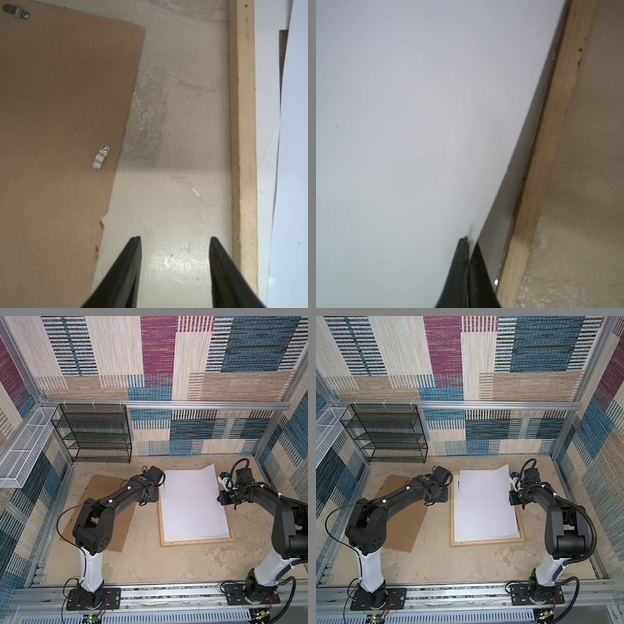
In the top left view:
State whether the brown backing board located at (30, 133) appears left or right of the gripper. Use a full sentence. Relative to the gripper, the brown backing board located at (30, 133) is on the left.
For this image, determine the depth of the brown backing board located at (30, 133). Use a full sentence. From where the picture was taken, the brown backing board located at (30, 133) is about 16.4 cm away.
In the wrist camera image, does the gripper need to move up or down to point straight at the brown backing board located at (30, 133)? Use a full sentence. In my own camera frame, to point at the brown backing board located at (30, 133) I have to go up.
